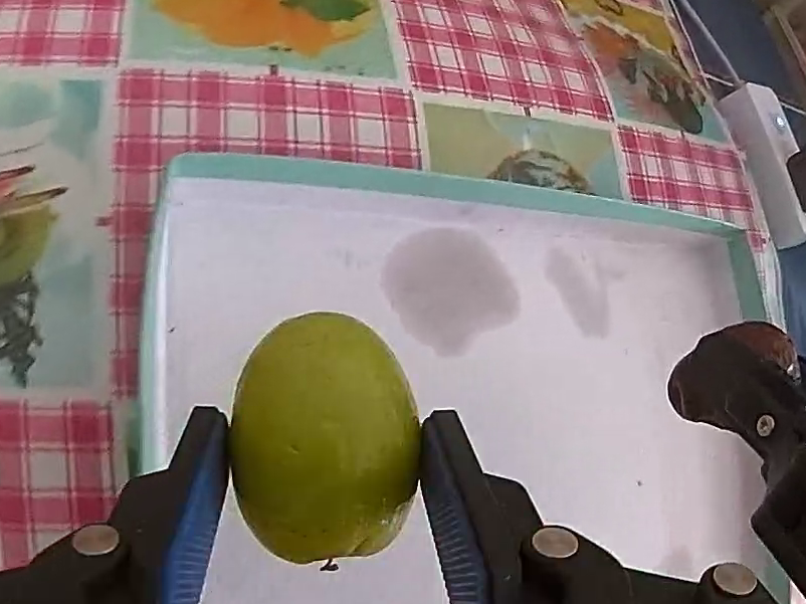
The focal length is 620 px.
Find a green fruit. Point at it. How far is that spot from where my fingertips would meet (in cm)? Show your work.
Where the fingertips would meet: pixel (315, 422), depth ≈ 13.1 cm
Green fruit: pixel (326, 417), depth ≈ 10.2 cm
Forward = object depth - fingertip depth = 10.2 - 13.1 = -2.9 cm
Right of the fingertips ≈ 0.2 cm
Down from the fingertips ≈ -0.8 cm
Straight-line distance = sqrt(forward^2 + right^2 + down^2) = sqrt((-2.9)^2 + 0.2^2 + (-0.8)^2) = 3.0 cm
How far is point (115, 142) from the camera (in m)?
0.212
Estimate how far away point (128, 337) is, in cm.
19.3
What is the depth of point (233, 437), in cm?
11.0
